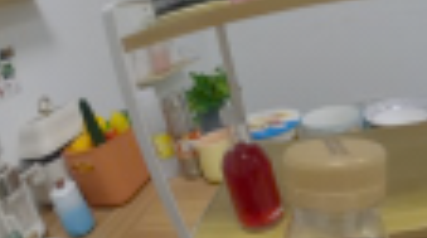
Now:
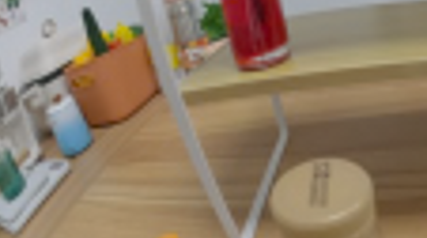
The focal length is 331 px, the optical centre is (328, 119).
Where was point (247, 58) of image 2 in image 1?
[248, 222]
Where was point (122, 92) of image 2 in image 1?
[121, 179]
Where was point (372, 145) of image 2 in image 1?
out of view
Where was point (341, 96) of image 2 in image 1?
hidden
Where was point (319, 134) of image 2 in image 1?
hidden
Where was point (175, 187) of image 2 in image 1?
out of view
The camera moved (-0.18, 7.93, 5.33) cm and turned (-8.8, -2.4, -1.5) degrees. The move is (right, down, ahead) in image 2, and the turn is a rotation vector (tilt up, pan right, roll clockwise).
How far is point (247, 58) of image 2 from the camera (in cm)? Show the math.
In image 1: (248, 222)
Lens distortion: too large to triangulate
Depth by eye ~ 20.4 cm
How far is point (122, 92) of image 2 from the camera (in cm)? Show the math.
In image 1: (121, 179)
Lens distortion: too large to triangulate
Depth by eye ~ 58.9 cm
